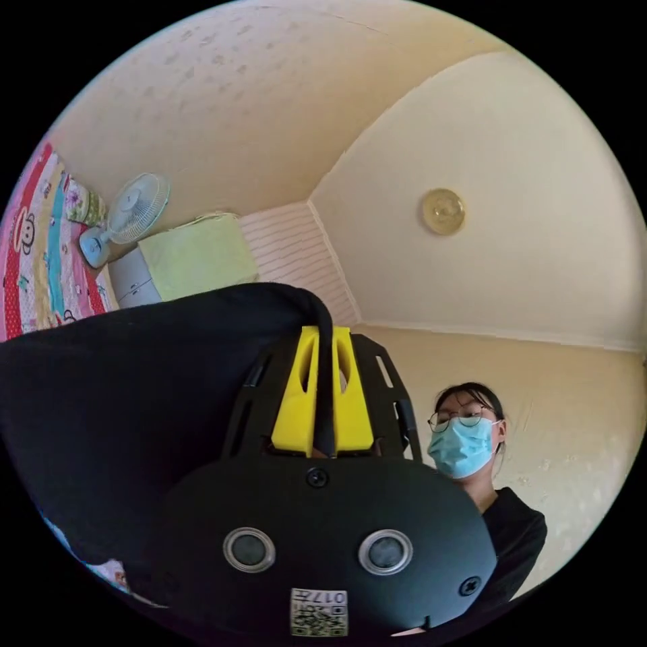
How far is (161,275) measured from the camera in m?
1.482

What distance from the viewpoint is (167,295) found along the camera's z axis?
1530 millimetres

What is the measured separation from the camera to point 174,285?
157.1 centimetres
